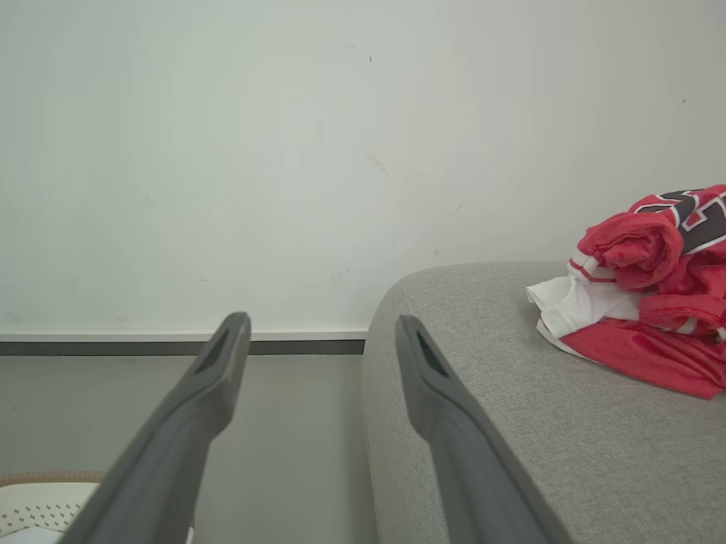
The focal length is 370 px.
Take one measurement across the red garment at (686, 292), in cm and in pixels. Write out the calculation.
Actual size ≈ 14.3 cm
Opposite edges: (686, 191), (686, 392)
Apparent size = 392 - 191 = 201 px
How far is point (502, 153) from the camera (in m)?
0.650
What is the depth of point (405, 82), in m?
0.597
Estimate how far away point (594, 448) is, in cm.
23.5
